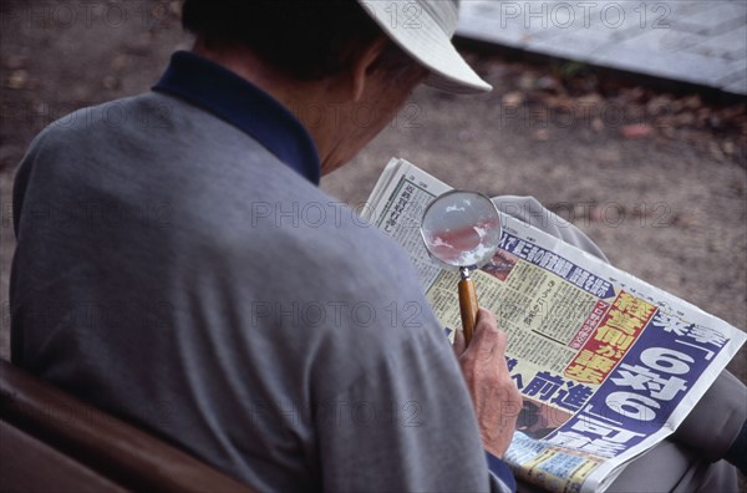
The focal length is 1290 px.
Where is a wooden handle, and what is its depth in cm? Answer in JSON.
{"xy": [468, 308], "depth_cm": 124.7}
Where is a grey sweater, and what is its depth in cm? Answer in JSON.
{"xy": [232, 306], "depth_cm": 98.2}
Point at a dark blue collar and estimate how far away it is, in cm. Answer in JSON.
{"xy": [243, 110], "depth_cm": 103.3}
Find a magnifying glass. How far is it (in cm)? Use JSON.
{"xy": [462, 242], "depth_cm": 133.3}
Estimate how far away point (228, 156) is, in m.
1.009
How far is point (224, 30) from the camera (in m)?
1.050
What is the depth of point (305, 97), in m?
1.077
